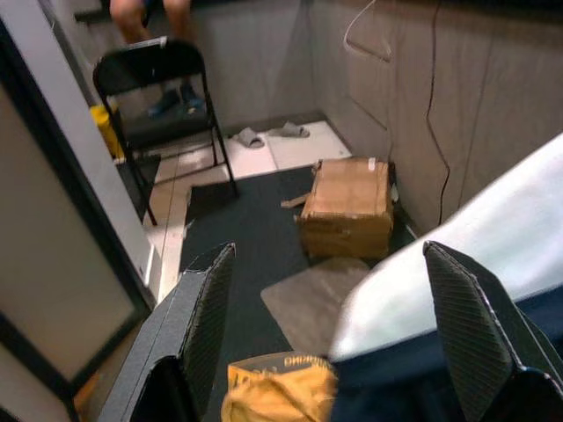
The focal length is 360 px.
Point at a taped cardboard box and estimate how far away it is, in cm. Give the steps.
Pixel: (345, 220)
Opposite edges: (304, 208), (391, 208)
Size in the image = 391 - 304 = 87 px
True size ≈ 26.6 cm
Distance from the camera = focal length · true size / size in the image = 360 · 26.6 / 87 = 110.1 cm
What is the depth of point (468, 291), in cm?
8.4
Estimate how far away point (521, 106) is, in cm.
65.6
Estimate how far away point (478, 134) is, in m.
0.78
